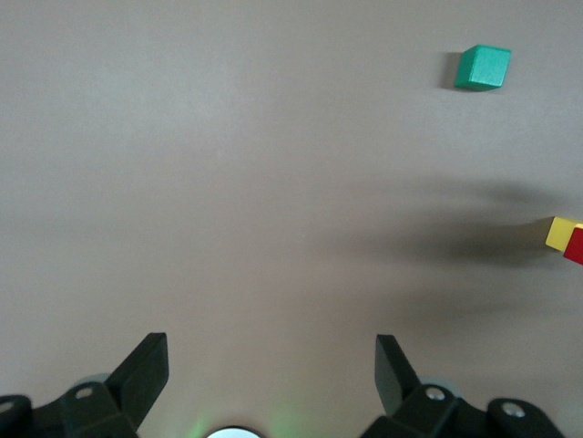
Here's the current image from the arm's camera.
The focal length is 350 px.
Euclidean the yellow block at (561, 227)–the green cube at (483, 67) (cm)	29.3
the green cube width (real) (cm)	6.2
